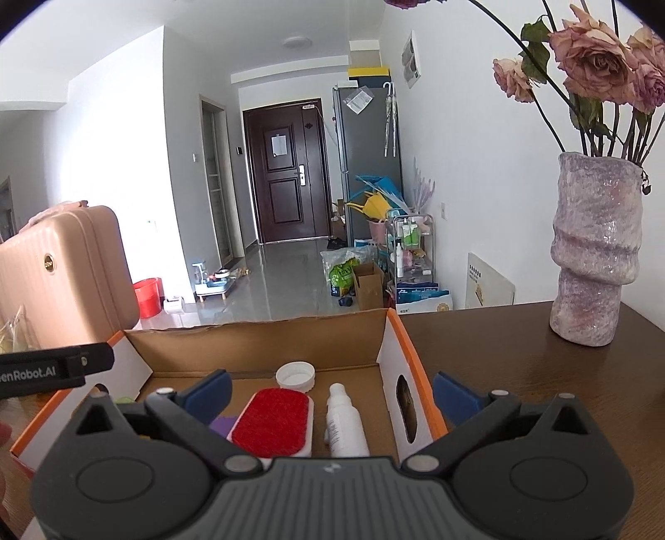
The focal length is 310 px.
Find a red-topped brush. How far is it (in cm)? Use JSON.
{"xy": [273, 422], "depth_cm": 19.7}
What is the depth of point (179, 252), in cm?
248.8
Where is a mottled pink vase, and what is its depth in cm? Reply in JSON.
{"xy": [593, 249], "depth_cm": 25.9}
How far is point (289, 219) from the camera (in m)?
4.543
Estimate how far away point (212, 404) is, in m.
0.107
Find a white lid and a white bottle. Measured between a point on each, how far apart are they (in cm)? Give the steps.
White lid: pixel (295, 376), depth ≈ 31.1 cm
White bottle: pixel (343, 422), depth ≈ 22.9 cm
Difference across the image ≈ 5.0 cm
Depth difference = 31.1 - 22.9 = 8.2 cm
Distance = sqrt(difference across the image^2 + depth difference^2) = sqrt(5.0^2 + 8.2^2) = 9.6 cm
